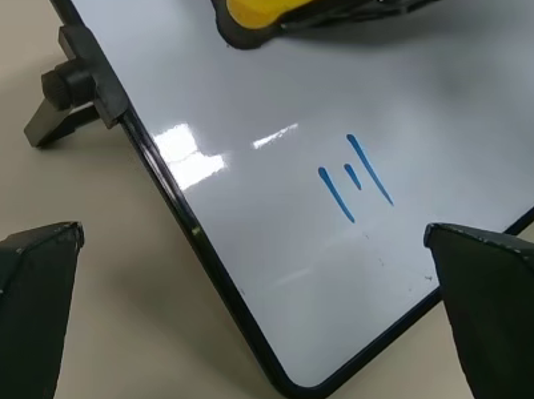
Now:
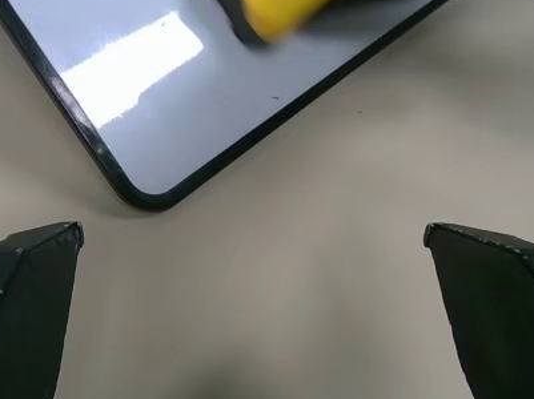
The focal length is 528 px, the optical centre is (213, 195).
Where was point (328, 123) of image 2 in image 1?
hidden
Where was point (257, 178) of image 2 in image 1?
[408, 367]
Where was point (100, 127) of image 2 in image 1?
[260, 315]
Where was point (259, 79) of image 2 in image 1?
[413, 257]
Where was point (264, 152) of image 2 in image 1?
[414, 335]
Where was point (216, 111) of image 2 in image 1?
[370, 294]
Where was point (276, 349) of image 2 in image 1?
out of view
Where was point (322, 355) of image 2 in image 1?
out of view
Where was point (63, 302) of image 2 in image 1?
on the gripper
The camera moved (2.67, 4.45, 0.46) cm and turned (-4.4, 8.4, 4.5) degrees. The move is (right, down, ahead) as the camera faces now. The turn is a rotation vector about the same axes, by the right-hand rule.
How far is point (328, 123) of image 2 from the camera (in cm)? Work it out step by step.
Same point in image 1: hidden, so can't triangulate
Depth by eye ≈ 19.8 cm
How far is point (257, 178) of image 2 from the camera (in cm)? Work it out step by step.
Same point in image 1: (408, 367)
Lens distortion: small
With the camera's turn undone = (408, 367) rotated by (4.4, -8.4, -4.5) degrees = (331, 305)
Shift in y = 305 - 178 = 127 px
Pixels from centre = 305 - 195 = 110 px
Depth = (focal length · move down - pixels from centre · move ahead) / shift = (528 · 4.45 - 110 · 0.46) / 127 = (2349.6 - 50.6) / 127 = 2299 / 127 = 18.1 cm
